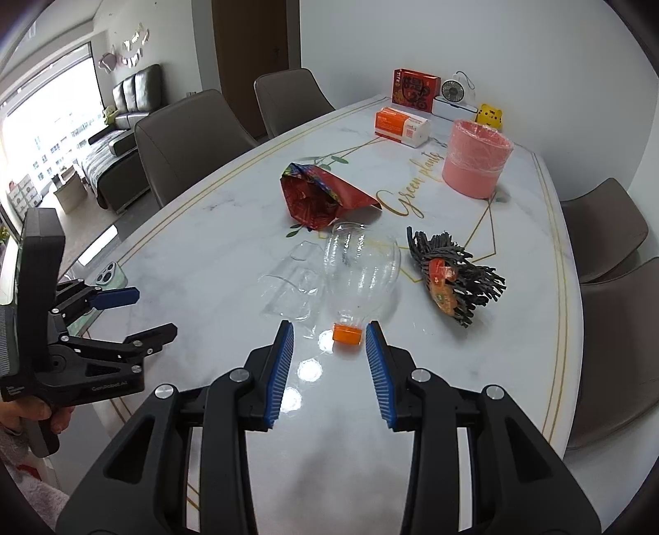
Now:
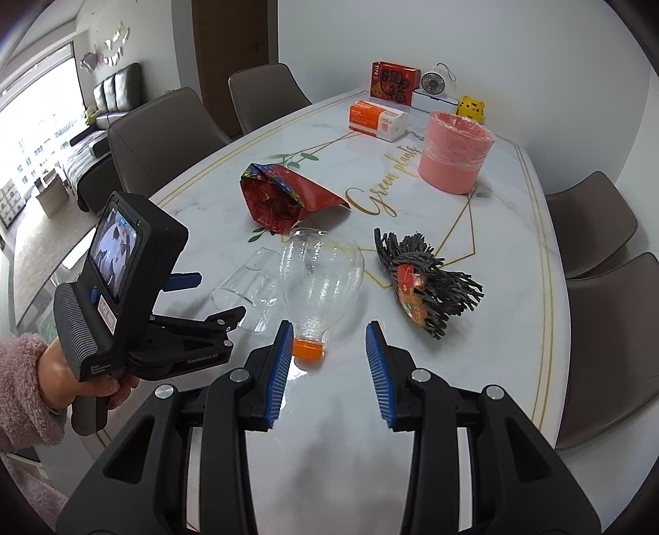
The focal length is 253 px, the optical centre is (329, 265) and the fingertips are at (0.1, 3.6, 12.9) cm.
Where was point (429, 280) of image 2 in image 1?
[459, 272]
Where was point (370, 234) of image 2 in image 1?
[401, 233]
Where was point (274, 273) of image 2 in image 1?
[316, 264]
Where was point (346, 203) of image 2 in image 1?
[378, 204]
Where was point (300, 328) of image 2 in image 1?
[341, 315]
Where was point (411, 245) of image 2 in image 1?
[440, 243]
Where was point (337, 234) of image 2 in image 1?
[372, 231]
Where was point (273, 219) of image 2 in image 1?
[310, 216]
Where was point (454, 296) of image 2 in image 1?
[481, 286]
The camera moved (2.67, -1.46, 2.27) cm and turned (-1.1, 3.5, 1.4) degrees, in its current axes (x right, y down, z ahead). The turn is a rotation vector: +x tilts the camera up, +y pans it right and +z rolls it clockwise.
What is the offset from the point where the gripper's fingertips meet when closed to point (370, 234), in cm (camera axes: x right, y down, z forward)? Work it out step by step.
In image 1: (401, 233)
Lens distortion: too large to triangulate
Depth ≈ 35.9 cm
Right of the camera = (x − centre x) × depth / focal length = (370 − 329) × 35.9 / 253 = 5.8 cm
Down from the camera = (y − centre y) × depth / focal length = (234 − 265) × 35.9 / 253 = -4.4 cm
Offset = (right, down, depth) − fingertips = (5.8, -4.4, 35.9) − (0.1, 3.6, 12.9) = (5.7, -8.0, 23.0) cm
If I closed now, would that point be between the fingertips? no
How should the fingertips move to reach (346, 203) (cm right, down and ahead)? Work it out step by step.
In image 1: (378, 204)
Lens distortion: too large to triangulate
Depth ≈ 36.2 cm
Right of the camera = (x − centre x) × depth / focal length = (346 − 329) × 36.2 / 253 = 2.4 cm
Down from the camera = (y − centre y) × depth / focal length = (203 − 265) × 36.2 / 253 = -8.9 cm
Offset = (right, down, depth) − fingertips = (2.4, -8.9, 36.2) − (0.1, 3.6, 12.9) = (2.3, -12.5, 23.3) cm
If I closed now, would that point be between the fingertips? no
